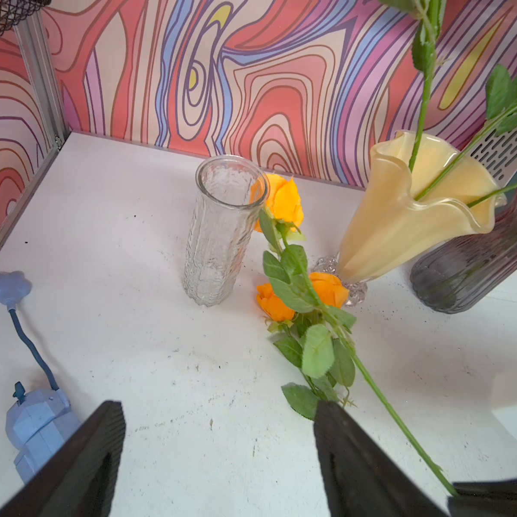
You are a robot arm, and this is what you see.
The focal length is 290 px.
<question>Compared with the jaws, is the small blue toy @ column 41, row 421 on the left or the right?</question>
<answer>left</answer>
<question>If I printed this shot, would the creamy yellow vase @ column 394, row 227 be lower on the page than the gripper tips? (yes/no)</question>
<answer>No</answer>
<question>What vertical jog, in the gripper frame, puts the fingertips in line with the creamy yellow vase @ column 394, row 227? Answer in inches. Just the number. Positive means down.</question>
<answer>1.3</answer>
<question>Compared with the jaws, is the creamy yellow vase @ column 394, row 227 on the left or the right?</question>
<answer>right</answer>
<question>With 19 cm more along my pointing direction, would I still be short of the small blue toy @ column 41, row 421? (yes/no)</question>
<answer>No</answer>
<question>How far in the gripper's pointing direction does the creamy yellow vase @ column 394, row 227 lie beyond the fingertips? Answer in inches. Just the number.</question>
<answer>9.6</answer>
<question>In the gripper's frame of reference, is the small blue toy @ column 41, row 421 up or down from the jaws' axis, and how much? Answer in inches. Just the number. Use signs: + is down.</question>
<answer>6.5</answer>
